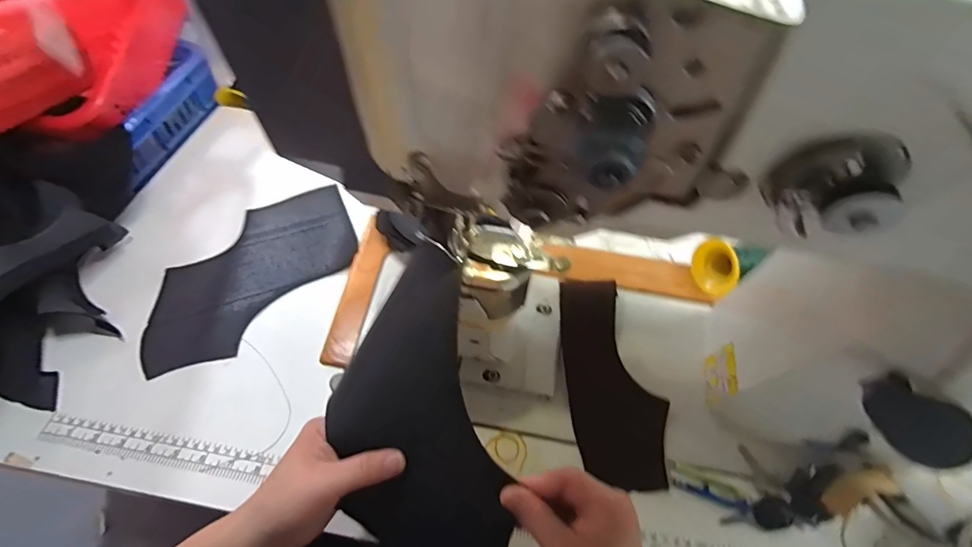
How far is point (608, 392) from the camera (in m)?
0.457
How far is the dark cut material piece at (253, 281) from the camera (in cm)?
54.2
